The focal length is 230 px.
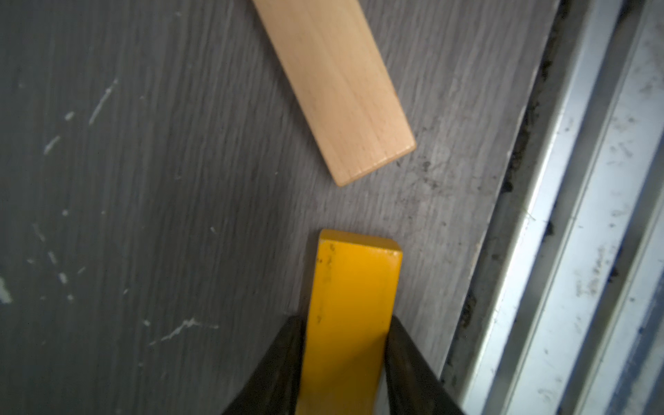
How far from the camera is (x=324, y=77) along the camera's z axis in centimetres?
7.6

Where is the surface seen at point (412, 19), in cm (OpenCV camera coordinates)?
(2.7, -6.2, 8.5)

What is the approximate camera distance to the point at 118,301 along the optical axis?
98mm

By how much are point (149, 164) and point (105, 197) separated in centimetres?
2.3

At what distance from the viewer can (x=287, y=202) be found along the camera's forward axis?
0.09m

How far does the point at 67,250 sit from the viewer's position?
0.315ft

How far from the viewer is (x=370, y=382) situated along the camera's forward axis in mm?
83

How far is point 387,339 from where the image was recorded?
8.2cm

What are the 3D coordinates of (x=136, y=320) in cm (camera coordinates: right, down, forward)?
(-8.6, 4.8, 9.9)

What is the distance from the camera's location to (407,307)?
97 mm

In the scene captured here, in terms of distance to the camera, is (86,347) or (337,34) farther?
(86,347)

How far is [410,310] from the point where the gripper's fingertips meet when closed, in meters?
0.03

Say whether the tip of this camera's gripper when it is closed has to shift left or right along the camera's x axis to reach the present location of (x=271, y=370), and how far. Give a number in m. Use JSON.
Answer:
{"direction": "left", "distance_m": 0.019}

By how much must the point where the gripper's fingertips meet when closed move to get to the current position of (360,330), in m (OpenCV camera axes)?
(0.008, -0.008, -0.014)

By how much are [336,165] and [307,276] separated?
0.152ft

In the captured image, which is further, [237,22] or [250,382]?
[237,22]

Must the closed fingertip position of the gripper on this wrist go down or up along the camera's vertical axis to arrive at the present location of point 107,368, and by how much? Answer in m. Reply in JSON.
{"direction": "down", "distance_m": 0.019}

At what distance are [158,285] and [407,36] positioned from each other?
0.448 feet

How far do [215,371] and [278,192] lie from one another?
79 mm

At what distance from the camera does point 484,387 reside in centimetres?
9.9

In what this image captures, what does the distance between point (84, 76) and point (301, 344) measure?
12.9 cm

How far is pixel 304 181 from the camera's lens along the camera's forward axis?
0.09m

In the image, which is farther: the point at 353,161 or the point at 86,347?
the point at 86,347

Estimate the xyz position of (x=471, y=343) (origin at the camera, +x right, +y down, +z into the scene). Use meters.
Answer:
(0.057, 0.057, 0.098)

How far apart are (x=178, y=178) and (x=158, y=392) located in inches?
3.53
